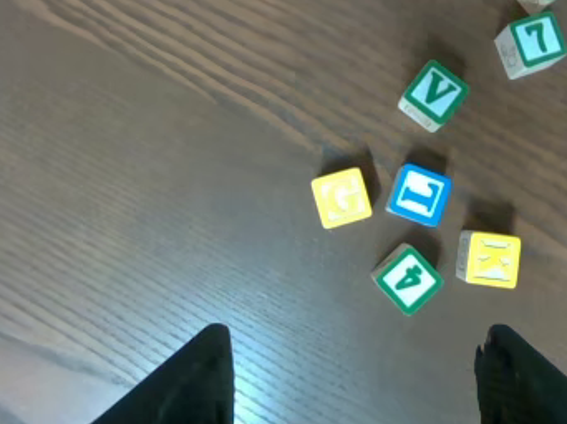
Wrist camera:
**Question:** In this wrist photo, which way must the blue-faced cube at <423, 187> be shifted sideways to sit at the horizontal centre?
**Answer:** left

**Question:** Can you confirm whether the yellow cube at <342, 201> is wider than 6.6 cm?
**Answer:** no

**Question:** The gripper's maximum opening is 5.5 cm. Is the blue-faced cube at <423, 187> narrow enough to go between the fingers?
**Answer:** yes

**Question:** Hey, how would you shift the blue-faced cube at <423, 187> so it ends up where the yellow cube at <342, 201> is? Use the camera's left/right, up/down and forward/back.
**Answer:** left by 4.8 cm, down by 0.8 cm, back by 0.2 cm

